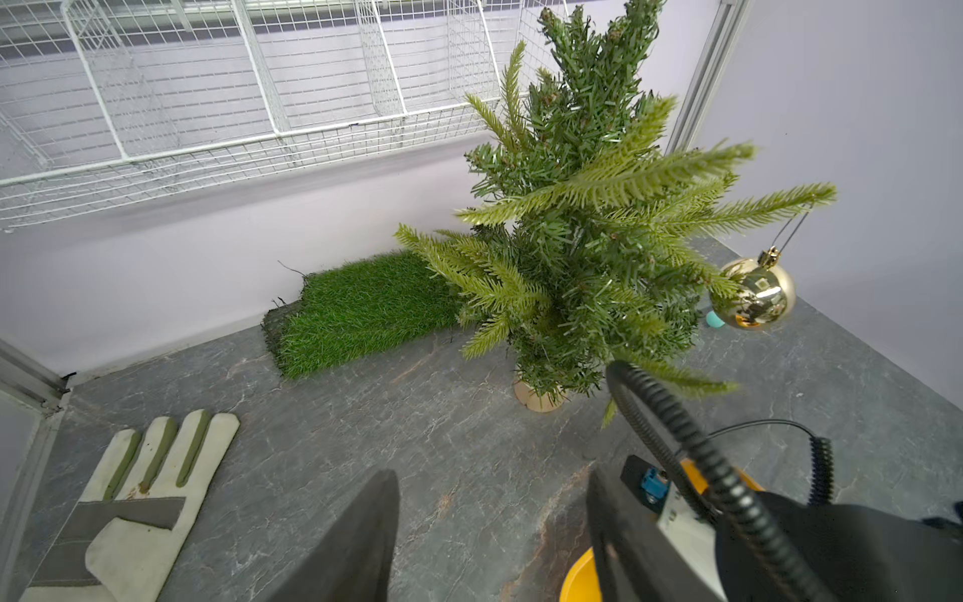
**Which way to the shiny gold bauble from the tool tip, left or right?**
right

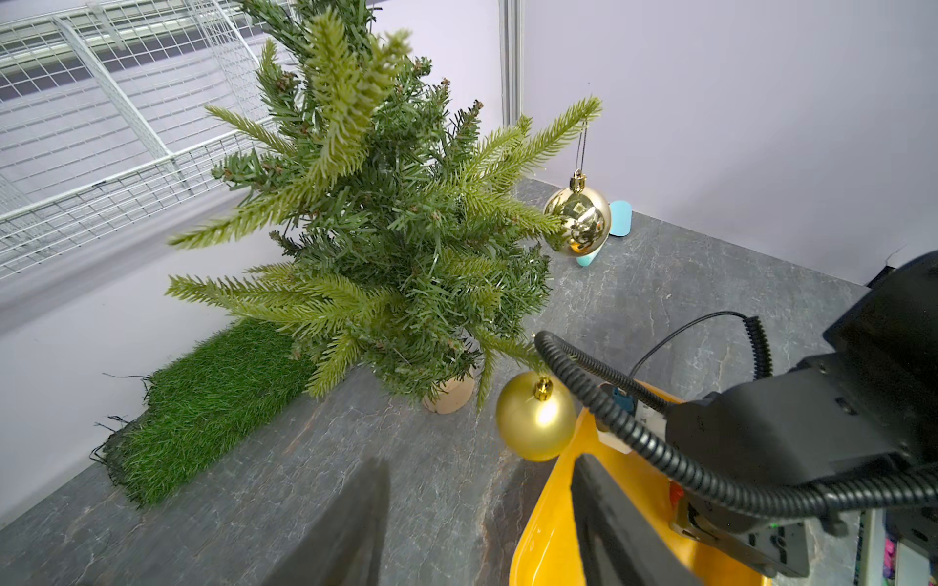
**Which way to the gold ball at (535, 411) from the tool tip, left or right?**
right

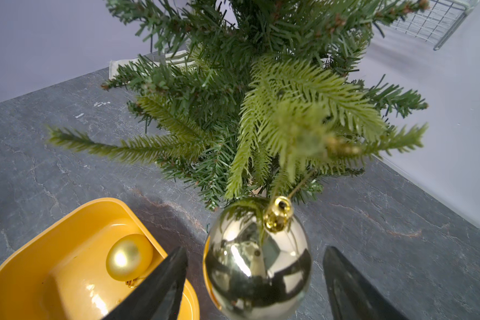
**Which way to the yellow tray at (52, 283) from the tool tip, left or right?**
left

